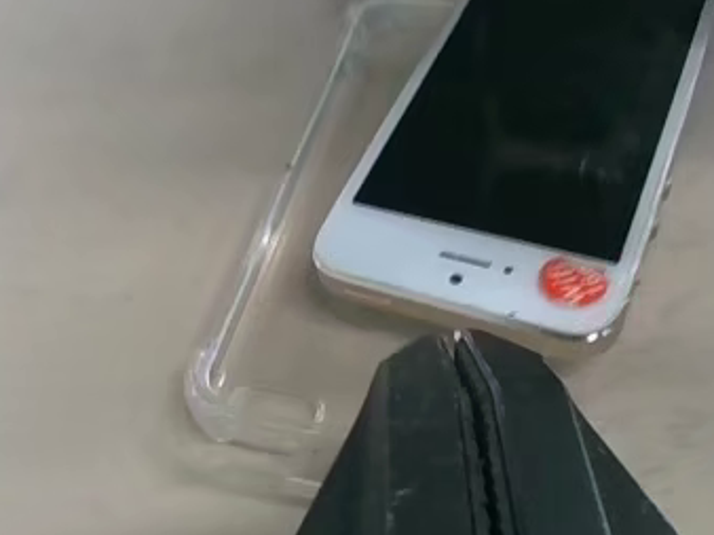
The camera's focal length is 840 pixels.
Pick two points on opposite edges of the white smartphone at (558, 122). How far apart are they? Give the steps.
Physical size ~ 5.5 cm
Opposite edges: (408, 81), (673, 154)
Apparent size = sqrt((673 - 408)**2 + (154 - 81)**2) = 275 px
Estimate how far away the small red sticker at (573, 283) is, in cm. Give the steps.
Physical size ~ 1.1 cm
Opposite edges: (542, 276), (605, 292)
Apparent size = sqrt((605 - 542)**2 + (292 - 276)**2) = 65 px
Depth = focal length * physical size / apparent size = 840 * 1.1 / 65 = 14.2 cm
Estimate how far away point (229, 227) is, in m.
0.17
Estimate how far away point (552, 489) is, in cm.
6.6
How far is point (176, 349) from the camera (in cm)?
15.2
